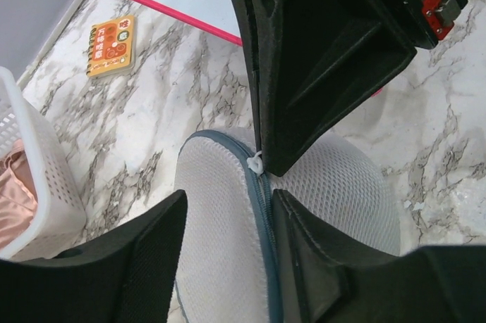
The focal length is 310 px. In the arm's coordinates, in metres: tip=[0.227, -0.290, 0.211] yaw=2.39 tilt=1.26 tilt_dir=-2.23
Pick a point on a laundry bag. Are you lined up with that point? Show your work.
Laundry bag: at (223, 206)
Spot straight below the gripper: (236, 201)
Gap right in the image ≈ -0.013 m
Gap up in the image ≈ 0.001 m
Image right, in the arm's axes = (cos(yaw), sin(yaw)) = (cos(2.39), sin(2.39)) = (-0.731, 0.683)
Image up, in the arm's axes = (-sin(yaw), cos(yaw)) = (-0.683, -0.731)
Move = gap right × image right + gap up × image up = -0.013 × (-0.731, 0.683) + 0.001 × (-0.683, -0.731) = (0.009, -0.010) m
New position = tip + move = (0.227, -0.290) + (0.009, -0.010) = (0.236, -0.300) m
Length of the move = √(0.009² + (-0.010)²) = 0.013 m
Lined up (within 0.02 m)? 0.013 < 0.02, so yes
